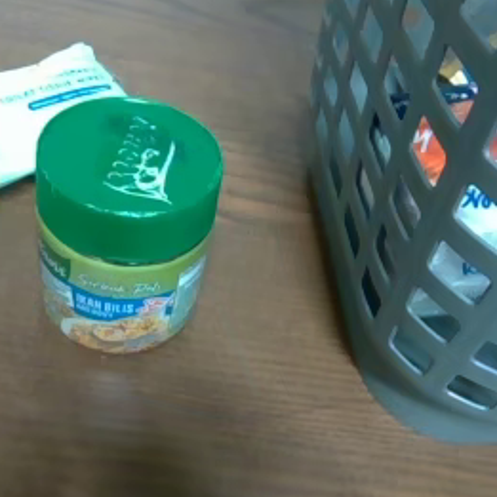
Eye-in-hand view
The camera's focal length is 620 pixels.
1. Find the true width of the green-lidded jar.
Approx. 0.060 m.
2. Tell me how long the green-lidded jar is, end to end.
Approx. 0.099 m.
3. distance from camera to the green-lidded jar?
Approx. 0.215 m.
